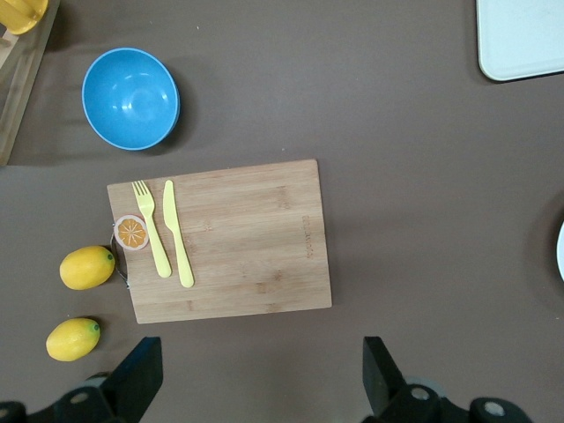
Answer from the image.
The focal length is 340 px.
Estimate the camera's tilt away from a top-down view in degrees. 11
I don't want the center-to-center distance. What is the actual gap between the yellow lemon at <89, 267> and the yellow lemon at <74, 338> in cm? 6.7
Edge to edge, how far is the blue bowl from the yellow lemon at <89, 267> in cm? 16.1
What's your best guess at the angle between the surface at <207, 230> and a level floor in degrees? 1
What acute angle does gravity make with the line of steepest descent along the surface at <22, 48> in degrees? 7
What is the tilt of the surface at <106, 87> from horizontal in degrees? 49
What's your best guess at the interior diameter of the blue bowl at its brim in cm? 12.5
